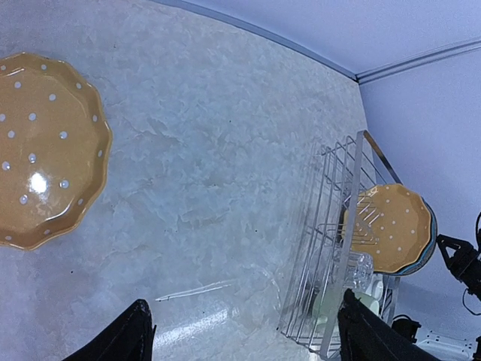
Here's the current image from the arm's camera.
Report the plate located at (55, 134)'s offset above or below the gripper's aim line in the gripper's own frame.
up: 3.2 centimetres
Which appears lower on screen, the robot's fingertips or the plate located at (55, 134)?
the robot's fingertips
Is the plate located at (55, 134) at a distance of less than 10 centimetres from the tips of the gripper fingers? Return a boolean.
false
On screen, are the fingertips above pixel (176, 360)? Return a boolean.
true
